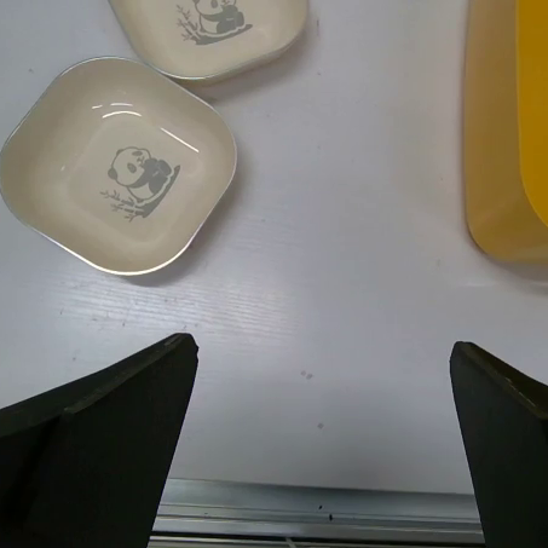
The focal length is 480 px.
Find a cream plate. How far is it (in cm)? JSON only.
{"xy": [117, 163], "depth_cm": 36.7}
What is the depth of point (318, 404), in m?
0.368
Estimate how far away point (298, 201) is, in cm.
38.5
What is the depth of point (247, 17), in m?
0.398
